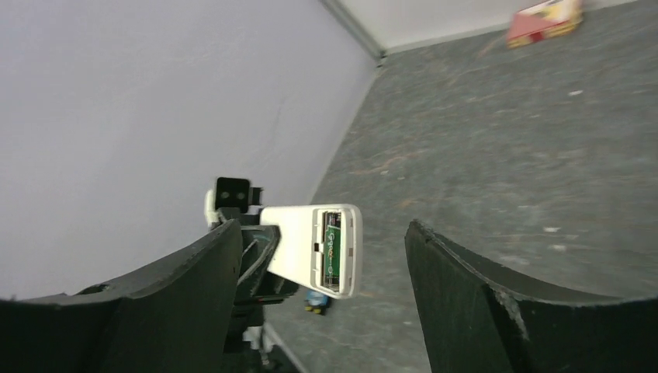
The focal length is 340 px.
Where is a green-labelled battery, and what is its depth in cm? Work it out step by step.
Pixel: (332, 217)
Edges: (331, 288), (332, 212)
Apparent size = √((332 − 331)² + (288 − 212)²) = 76 px
Actual size ≈ 4.4 cm
Depth = focal length × actual size ÷ apparent size = 340 × 4.4 ÷ 76 = 19.7 cm
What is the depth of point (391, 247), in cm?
56.8
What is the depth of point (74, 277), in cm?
62.2
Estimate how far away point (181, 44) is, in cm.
66.2
